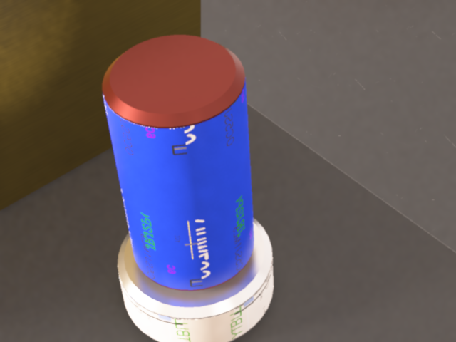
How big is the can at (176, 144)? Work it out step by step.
Real span ~ 13.2 cm
Edge pixels: (171, 36), (185, 290)
Span in pixels = sqrt((185 - 171)**2 + (290 - 36)**2) = 254 px
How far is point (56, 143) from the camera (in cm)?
59.0
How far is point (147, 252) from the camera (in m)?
0.482
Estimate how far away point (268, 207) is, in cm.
58.5
